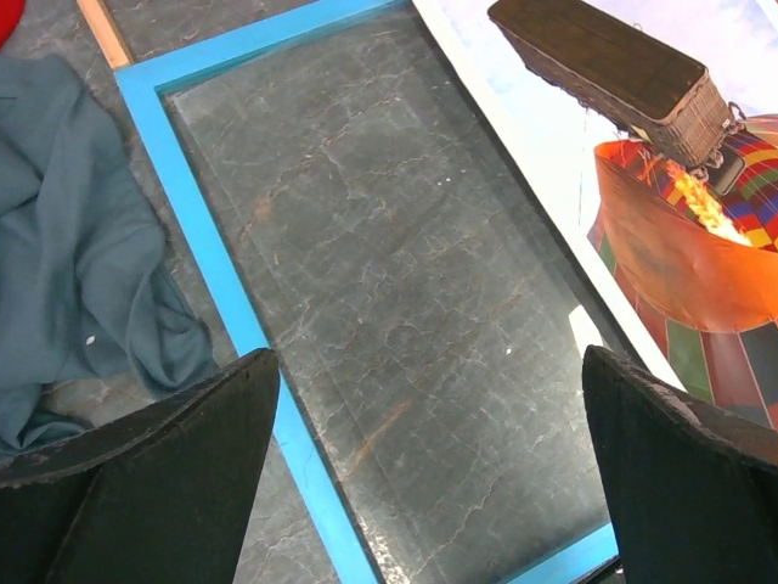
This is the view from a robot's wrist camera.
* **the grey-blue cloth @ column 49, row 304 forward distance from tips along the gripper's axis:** 11.3 centimeters
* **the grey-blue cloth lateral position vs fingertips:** left: 22.7 centimeters
